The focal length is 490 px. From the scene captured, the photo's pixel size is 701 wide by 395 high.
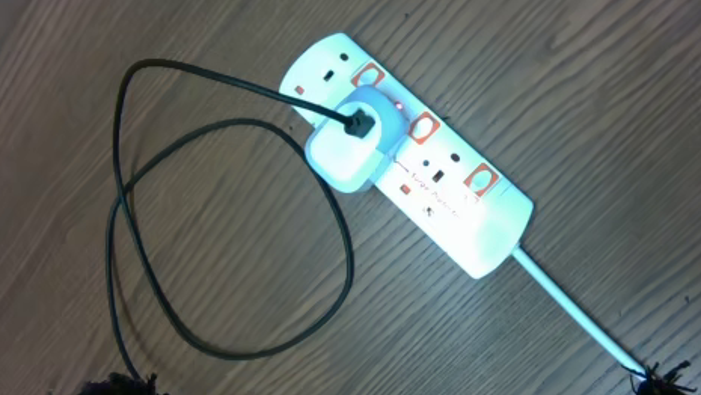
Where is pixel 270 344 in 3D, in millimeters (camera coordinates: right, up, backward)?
(-65, -122, -407)

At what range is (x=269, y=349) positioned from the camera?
16.04 inches

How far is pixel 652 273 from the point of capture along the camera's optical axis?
1.024 ft

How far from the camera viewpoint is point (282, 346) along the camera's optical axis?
402 mm

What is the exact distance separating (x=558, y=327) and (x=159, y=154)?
355mm

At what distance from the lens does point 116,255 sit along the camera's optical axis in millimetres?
457

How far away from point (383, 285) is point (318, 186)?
0.093 m

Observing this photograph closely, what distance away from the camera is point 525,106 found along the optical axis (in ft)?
1.115

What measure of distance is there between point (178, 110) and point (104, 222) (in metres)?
0.125

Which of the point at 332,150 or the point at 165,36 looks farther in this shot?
the point at 165,36

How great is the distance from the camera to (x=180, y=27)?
1.420 ft

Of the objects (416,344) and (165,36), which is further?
(165,36)

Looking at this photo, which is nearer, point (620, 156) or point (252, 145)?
point (620, 156)

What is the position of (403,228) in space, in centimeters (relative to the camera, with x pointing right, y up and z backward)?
(4.1, -2.4, -36.9)

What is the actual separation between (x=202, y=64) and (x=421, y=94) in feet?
0.619

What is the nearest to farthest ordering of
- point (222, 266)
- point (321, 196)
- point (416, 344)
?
point (416, 344) < point (321, 196) < point (222, 266)

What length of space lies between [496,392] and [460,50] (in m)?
0.253

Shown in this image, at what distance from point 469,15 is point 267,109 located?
17.2cm

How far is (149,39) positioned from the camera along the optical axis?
443mm

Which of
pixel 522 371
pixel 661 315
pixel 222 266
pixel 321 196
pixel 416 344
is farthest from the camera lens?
pixel 222 266

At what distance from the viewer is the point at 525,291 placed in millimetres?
340

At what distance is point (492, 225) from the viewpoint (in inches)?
12.66

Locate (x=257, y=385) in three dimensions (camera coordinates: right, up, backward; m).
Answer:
(-0.078, -0.158, -0.411)
